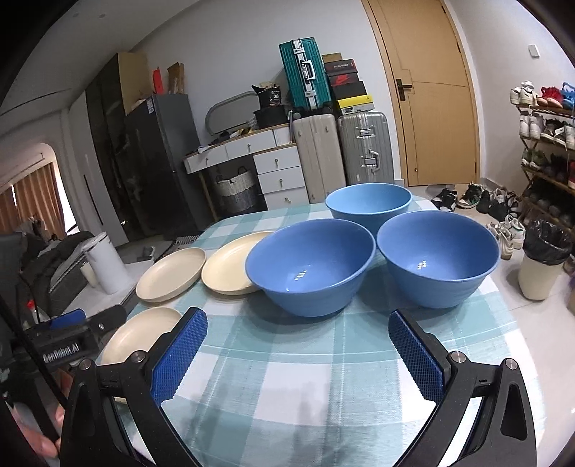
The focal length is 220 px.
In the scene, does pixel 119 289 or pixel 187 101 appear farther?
pixel 187 101

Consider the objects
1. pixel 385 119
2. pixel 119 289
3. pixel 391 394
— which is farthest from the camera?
pixel 385 119

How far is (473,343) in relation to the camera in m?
0.179

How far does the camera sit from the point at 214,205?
75.40 inches

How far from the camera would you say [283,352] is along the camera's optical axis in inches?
9.78

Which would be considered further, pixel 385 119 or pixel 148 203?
pixel 148 203

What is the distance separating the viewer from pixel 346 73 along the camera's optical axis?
120.8cm

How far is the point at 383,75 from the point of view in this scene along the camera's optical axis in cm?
136.1

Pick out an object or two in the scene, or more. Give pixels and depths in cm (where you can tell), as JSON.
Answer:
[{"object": "lined bin", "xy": [543, 259]}, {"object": "back bowl", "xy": [368, 201], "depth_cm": 45.3}, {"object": "shoe rack", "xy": [550, 144]}]

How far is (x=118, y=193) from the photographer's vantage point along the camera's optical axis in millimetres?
1891

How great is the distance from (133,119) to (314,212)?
2.077m

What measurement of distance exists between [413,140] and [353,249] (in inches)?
75.36

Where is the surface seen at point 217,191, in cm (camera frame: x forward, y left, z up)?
(173.4, 67.0, 48.7)

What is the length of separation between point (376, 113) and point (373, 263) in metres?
1.322

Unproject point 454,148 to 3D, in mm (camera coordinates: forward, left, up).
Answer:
(1561, -1504, 962)

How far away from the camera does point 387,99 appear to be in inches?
58.27

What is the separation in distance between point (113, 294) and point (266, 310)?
75.5 cm

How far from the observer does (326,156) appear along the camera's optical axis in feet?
4.678
